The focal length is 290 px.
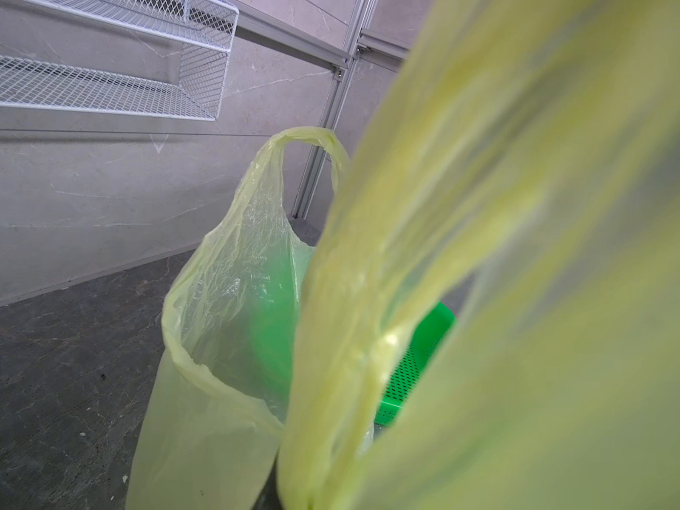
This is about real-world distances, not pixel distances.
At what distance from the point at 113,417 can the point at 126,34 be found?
0.452 meters

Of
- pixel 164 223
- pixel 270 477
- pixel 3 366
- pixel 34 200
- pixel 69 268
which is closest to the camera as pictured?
pixel 270 477

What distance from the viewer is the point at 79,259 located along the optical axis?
428 mm

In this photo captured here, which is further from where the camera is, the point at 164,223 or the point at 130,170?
the point at 164,223

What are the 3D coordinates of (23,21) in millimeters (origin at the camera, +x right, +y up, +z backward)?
(-335, 231, -262)

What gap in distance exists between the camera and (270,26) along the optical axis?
474 mm

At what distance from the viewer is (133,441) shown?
0.314 m

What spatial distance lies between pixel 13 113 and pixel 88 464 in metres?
0.379

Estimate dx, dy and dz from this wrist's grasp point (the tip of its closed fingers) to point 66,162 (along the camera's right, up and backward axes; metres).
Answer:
(-0.366, 0.166, -0.255)

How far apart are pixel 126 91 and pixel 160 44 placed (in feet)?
0.315

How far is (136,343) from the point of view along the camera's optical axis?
1.293 feet

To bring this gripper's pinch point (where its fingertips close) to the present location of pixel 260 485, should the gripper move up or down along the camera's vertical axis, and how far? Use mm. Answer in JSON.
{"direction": "down", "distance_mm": 24}

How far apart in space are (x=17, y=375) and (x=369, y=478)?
0.467 m

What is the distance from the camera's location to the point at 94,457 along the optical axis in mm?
291

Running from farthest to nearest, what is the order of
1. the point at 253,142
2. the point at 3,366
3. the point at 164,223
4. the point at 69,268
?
the point at 253,142 > the point at 164,223 > the point at 69,268 > the point at 3,366

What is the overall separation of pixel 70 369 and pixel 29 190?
0.225m

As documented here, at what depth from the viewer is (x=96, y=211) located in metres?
0.414

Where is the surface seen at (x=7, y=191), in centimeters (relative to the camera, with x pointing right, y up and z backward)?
(-41.8, 7.5, -31.8)

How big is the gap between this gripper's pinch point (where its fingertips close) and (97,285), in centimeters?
51.5

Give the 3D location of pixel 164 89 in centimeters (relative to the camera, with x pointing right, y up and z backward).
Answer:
(-24.9, 21.9, -37.4)

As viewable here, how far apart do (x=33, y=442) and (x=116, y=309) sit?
17.8 centimetres

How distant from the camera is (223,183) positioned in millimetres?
597

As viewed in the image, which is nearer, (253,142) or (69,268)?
(69,268)

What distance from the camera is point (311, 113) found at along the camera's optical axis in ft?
2.371

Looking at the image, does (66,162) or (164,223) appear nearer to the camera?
(66,162)

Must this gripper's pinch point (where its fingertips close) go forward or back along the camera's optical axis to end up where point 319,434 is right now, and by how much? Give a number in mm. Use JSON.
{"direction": "back", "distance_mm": 35}

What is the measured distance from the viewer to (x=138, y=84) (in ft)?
1.185
